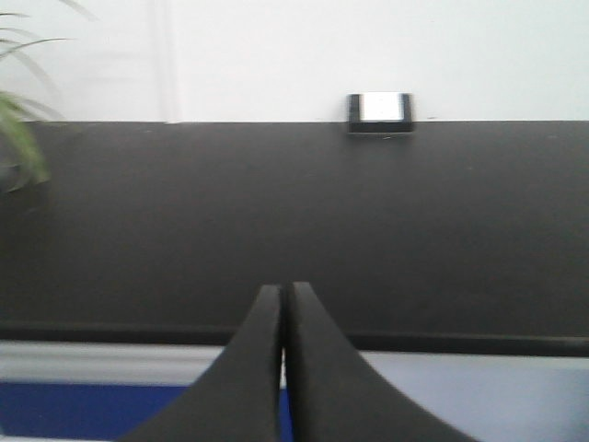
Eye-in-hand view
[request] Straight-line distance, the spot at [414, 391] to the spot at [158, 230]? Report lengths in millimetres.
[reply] 343 mm.
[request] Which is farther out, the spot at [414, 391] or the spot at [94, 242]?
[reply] The spot at [94, 242].
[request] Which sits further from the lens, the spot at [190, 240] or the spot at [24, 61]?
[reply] The spot at [24, 61].
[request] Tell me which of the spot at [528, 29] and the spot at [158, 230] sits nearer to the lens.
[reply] The spot at [158, 230].
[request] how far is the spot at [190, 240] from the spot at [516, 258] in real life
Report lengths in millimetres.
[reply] 393 mm.
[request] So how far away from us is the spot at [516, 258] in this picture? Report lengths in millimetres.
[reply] 554 mm.
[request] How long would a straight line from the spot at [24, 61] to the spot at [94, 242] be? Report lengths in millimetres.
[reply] 784 mm.
